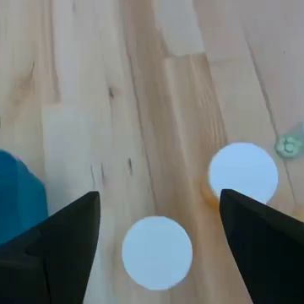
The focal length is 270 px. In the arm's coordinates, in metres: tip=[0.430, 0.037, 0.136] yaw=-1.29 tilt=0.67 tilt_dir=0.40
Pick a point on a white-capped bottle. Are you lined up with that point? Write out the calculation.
White-capped bottle: pixel (156, 250)
Where the gripper would land if it went straight down: (159, 219)
Error right in the image: about -0.002 m
Error up in the image: about -0.019 m
Image right, in the arm's axes = (cos(yaw), sin(yaw)) = (cos(-1.29), sin(-1.29)) = (0.277, -0.961)
Image up, in the arm's axes = (-sin(yaw), cos(yaw)) = (0.961, 0.277)
Move = error right * image right + error up * image up = -0.002 * (0.277, -0.961) + (-0.019) * (0.961, 0.277) = (-0.019, -0.003) m
New position = tip + move = (0.430, 0.037) + (-0.019, -0.003) = (0.411, 0.034) m
Length of the move = sqrt((-0.019)^2 + (-0.003)^2) = 0.019 m
Lined up (within 0.02 m)? 0.019 < 0.02, so yes
